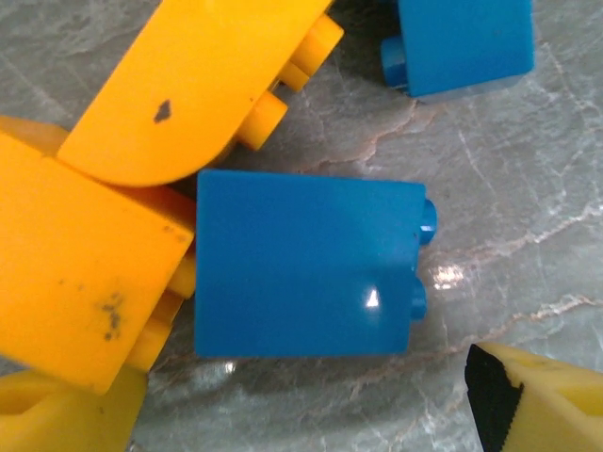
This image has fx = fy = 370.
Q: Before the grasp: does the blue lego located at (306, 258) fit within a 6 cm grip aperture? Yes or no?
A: yes
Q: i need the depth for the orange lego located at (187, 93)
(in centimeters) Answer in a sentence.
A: The orange lego located at (187, 93) appears at a camera distance of 5.5 cm.
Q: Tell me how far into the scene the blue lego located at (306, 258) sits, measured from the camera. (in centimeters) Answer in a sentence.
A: From the lens, the blue lego located at (306, 258) is about 6.2 cm away.
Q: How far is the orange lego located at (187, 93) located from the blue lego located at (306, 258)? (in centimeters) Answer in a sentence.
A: The orange lego located at (187, 93) and the blue lego located at (306, 258) sit about 3.2 cm from each other.
